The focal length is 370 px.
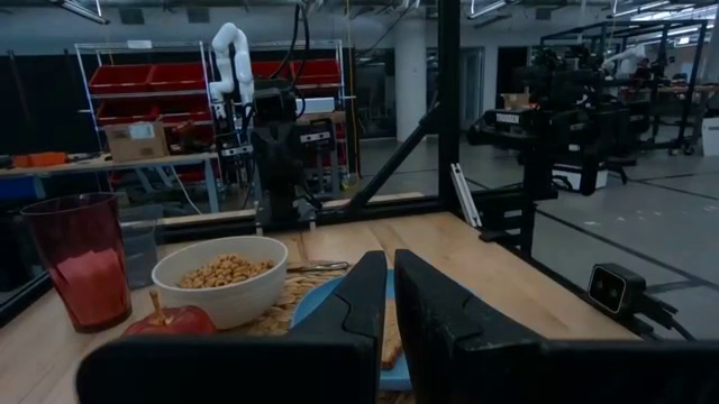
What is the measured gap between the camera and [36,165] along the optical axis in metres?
2.59

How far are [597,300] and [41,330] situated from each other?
2.238ft

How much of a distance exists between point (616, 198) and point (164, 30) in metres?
5.82

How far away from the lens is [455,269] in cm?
55.7

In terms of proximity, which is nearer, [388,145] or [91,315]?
[91,315]

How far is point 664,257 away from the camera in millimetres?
2492

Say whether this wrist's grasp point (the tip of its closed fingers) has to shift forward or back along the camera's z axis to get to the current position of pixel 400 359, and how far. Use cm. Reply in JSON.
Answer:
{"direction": "forward", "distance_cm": 23.1}

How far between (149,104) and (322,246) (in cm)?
464.3

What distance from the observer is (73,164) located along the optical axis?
8.551ft

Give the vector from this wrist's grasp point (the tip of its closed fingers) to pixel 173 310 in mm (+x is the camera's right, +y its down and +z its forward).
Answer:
(-169, 69, 195)

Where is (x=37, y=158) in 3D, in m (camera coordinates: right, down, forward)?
(-2.352, -0.340, 2.609)

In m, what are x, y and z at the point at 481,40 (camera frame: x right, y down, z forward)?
(1.824, -2.512, 5.508)

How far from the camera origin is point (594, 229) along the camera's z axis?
3.04 metres

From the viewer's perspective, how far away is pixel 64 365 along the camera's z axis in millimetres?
383

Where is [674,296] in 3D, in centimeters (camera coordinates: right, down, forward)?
(176.8, 51.6, 203.1)

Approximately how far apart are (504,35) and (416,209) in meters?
5.71

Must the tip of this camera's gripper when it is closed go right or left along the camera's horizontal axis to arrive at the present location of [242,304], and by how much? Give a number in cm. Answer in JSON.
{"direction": "left", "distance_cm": 13.1}

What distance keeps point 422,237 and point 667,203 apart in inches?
161.61

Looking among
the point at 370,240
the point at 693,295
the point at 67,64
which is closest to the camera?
the point at 370,240

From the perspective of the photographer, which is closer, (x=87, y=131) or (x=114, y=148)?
(x=114, y=148)

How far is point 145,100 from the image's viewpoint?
4347 mm

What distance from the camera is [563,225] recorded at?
3.14 metres

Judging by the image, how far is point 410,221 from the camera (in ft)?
2.55

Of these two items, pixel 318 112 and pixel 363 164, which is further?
pixel 363 164

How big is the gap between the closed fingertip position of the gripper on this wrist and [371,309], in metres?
0.04

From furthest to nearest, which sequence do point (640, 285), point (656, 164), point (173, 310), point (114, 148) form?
point (656, 164) → point (114, 148) → point (640, 285) → point (173, 310)

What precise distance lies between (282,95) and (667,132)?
671.6 centimetres
